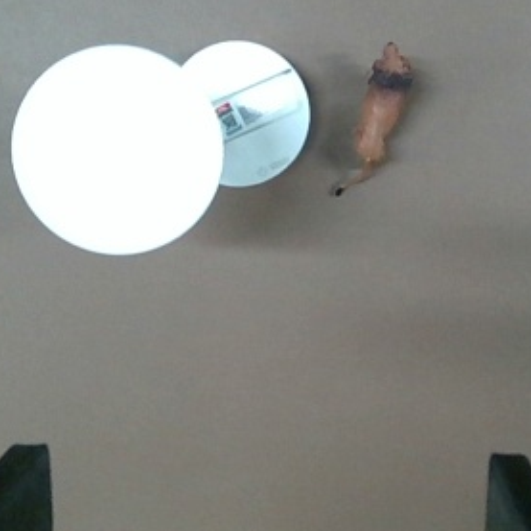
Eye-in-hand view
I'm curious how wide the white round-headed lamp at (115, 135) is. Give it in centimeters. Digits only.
11.8
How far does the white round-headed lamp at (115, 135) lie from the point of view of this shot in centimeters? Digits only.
41.8
